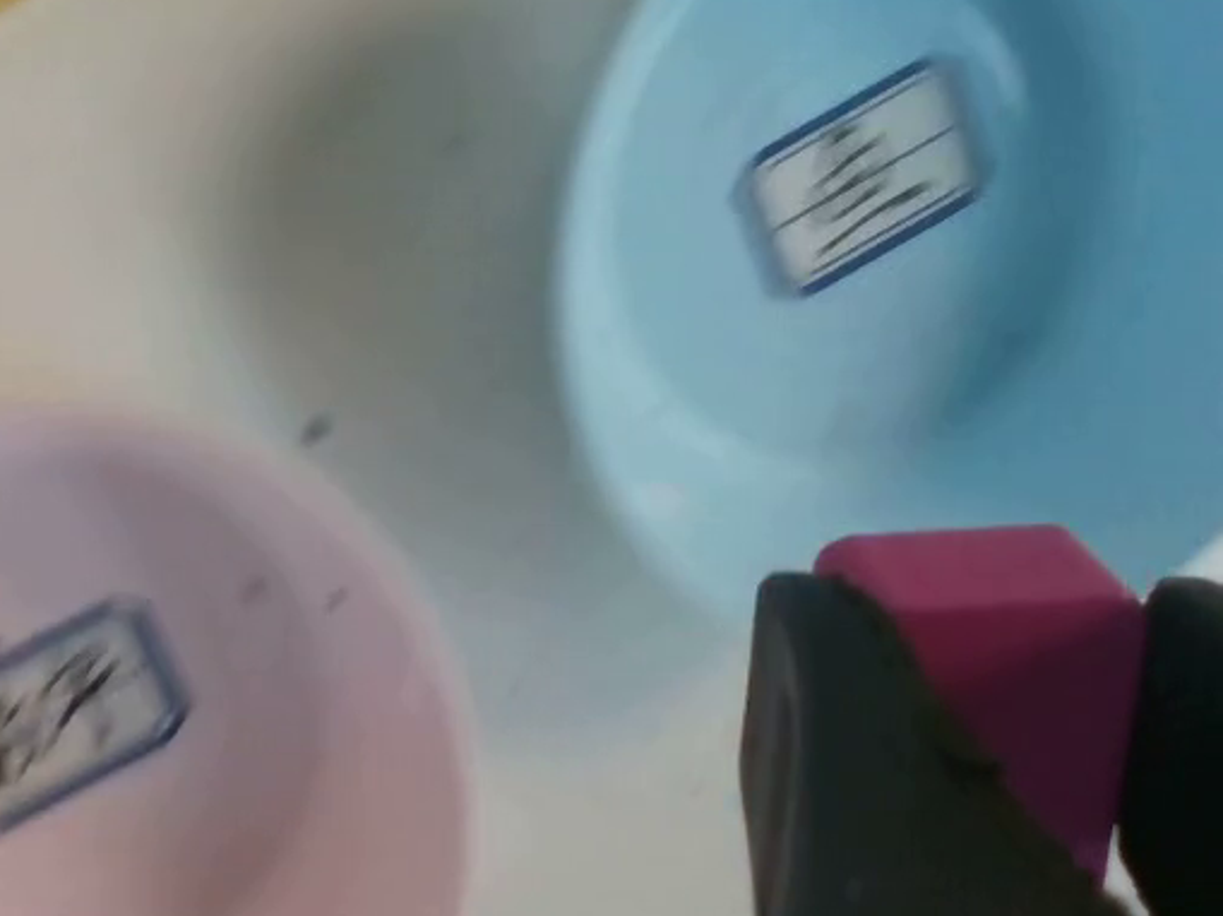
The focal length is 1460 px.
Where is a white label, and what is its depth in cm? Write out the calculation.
Location: (873, 174)
Edge pixels: (828, 114), (900, 242)
Apparent size = sqrt((900 - 828)**2 + (242 - 114)**2) = 147 px
Real size ~ 2.6 cm
Depth = focal length * real size / apparent size = 1460 * 2.6 / 147 = 25.8 cm
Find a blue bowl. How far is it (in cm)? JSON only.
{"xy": [895, 253], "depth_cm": 24.9}
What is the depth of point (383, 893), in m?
0.25
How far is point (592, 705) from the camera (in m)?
0.26
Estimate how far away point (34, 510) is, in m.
0.23
